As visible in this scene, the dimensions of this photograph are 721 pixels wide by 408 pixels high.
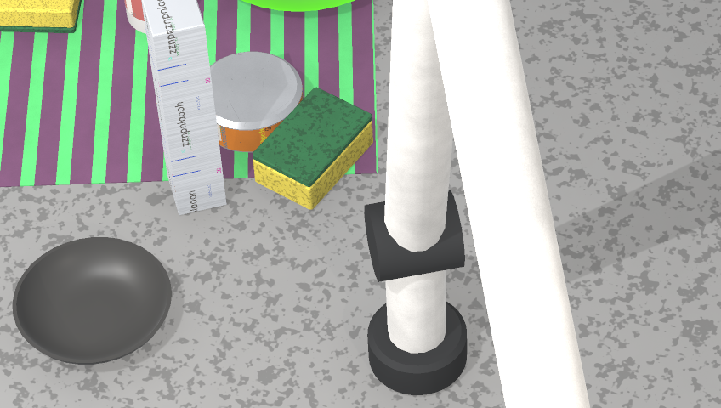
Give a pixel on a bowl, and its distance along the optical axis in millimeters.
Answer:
[92, 300], 1852 millimeters

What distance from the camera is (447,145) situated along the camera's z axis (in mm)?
1559

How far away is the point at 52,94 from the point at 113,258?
196 mm

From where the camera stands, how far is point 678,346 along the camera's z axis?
5.935 ft

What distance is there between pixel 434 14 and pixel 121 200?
69.6 centimetres

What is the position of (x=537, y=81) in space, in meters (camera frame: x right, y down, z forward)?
(0.144, -0.100, 1.986)

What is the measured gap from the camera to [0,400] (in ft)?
5.904

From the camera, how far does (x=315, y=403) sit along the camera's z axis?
178.8cm

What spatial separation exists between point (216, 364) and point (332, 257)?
0.131m

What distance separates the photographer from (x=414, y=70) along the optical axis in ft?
4.790

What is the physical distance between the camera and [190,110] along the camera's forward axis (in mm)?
1820

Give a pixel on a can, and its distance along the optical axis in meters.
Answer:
(252, 97), 1.937 meters

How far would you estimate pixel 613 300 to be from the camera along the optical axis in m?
1.839

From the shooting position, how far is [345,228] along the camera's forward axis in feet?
6.213

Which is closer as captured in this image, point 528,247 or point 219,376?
point 528,247

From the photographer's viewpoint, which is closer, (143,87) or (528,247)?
(528,247)

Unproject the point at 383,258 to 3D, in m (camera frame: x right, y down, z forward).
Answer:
(0.016, 0.038, 1.673)

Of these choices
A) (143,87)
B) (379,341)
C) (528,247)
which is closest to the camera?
(528,247)

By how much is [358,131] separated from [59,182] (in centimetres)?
24.1
